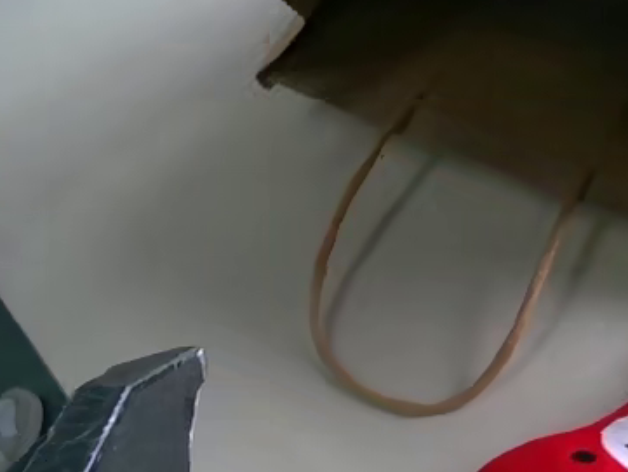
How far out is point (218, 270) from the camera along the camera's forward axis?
25.5 cm

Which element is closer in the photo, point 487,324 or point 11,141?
point 487,324

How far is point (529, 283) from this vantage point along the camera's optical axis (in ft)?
0.697

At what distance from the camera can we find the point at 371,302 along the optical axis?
8.96 inches

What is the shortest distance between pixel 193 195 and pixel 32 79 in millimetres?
139

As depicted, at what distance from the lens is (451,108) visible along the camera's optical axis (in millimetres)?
260

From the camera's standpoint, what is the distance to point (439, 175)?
9.72 inches

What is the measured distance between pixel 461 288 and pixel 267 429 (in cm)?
7.7

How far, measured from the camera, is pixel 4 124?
1.140 ft

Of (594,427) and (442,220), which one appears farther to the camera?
(442,220)

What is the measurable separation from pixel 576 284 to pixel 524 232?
2.6cm

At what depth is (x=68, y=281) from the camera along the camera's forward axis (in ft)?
0.904

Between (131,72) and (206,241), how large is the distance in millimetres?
116

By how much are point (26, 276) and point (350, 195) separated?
135 millimetres

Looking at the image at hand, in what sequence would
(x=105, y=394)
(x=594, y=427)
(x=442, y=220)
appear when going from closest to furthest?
(x=105, y=394)
(x=594, y=427)
(x=442, y=220)

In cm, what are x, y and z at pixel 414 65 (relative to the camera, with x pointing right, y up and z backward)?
(4.0, 6.7, -27.4)

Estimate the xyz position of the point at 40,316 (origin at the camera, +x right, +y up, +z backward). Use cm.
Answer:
(-10.3, -3.1, -26.8)

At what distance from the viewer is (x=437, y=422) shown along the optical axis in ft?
0.641

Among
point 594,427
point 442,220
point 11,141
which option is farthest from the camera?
point 11,141

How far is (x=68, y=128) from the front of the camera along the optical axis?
0.331 metres

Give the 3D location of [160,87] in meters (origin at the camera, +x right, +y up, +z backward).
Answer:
(-0.068, 0.066, -0.323)

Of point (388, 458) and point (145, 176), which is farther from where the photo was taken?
point (145, 176)

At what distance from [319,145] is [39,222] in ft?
0.411
